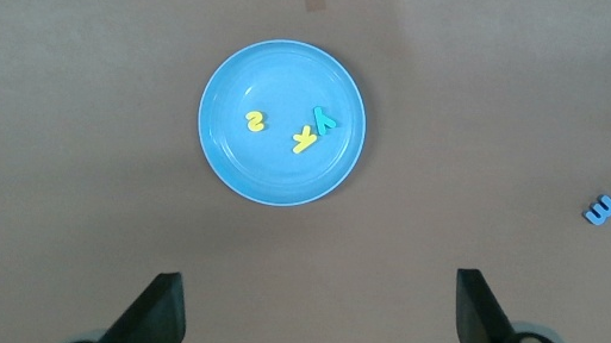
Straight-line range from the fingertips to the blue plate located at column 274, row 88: 413 millimeters.
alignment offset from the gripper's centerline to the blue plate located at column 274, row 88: 84 millimeters to the left; 47 millimeters up.
